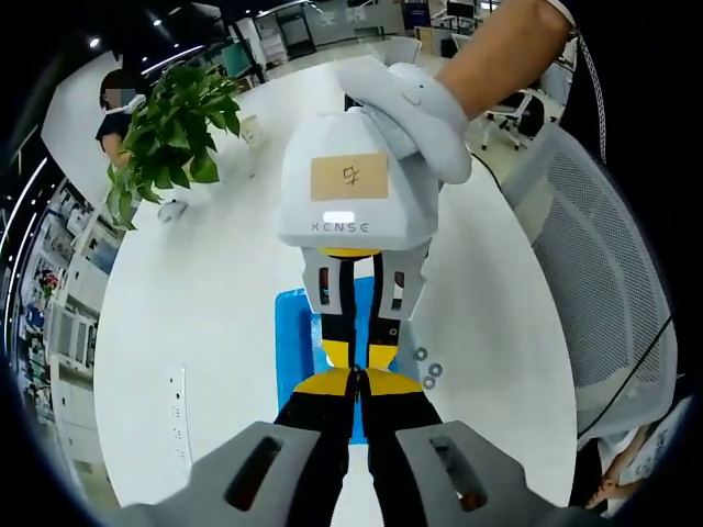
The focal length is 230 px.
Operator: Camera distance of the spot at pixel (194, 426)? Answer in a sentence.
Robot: Along the camera's viewing axis, the spot at pixel (194, 426) is 8.9 in out.
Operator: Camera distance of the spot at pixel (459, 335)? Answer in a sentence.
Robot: Along the camera's viewing axis, the spot at pixel (459, 335) is 9.6 in out.
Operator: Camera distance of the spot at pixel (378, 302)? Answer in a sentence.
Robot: Along the camera's viewing axis, the spot at pixel (378, 302) is 6.3 in out.
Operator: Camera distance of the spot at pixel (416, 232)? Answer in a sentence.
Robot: Along the camera's viewing axis, the spot at pixel (416, 232) is 3.0 in out.
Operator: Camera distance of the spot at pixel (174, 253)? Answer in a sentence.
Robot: Along the camera's viewing axis, the spot at pixel (174, 253) is 16.5 in out.
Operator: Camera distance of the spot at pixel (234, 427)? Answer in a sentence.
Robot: Along the camera's viewing axis, the spot at pixel (234, 427) is 8.9 in out.
